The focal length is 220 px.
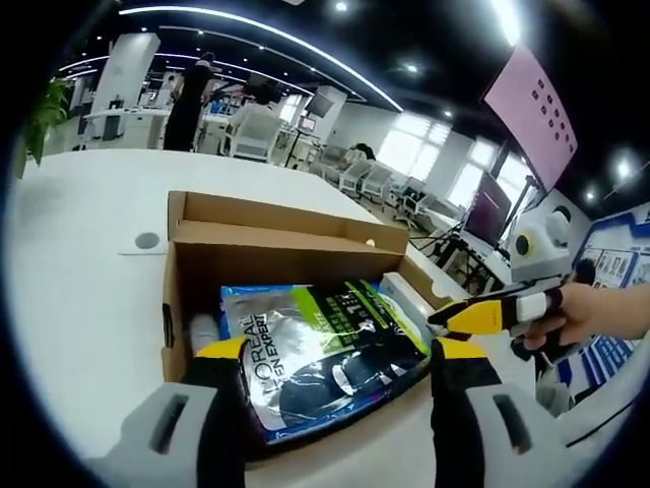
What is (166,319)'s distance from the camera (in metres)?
0.09

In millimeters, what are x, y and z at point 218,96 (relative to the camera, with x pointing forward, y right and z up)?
(4095, -3260, 4133)

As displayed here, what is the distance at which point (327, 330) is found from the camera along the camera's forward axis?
0.17 meters

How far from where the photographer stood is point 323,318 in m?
0.18

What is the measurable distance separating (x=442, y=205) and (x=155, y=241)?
15.021ft

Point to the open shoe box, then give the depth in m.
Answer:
[274,249], 0.186 m

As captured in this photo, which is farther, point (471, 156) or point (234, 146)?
point (471, 156)

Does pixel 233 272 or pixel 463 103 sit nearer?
pixel 233 272

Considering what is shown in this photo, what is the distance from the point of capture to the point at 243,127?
174.8 cm

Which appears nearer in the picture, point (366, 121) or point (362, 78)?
point (362, 78)

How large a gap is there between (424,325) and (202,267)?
0.797 feet

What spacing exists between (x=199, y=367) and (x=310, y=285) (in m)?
0.15

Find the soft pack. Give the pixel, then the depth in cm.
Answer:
[315,351], 14.6 cm

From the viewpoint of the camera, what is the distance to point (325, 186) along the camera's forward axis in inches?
35.26

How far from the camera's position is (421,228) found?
429.7 cm

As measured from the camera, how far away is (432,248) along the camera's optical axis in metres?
0.67

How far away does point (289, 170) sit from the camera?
0.90m

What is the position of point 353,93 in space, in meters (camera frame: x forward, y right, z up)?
(4.845, 0.446, 4.289)

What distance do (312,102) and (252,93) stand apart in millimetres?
929
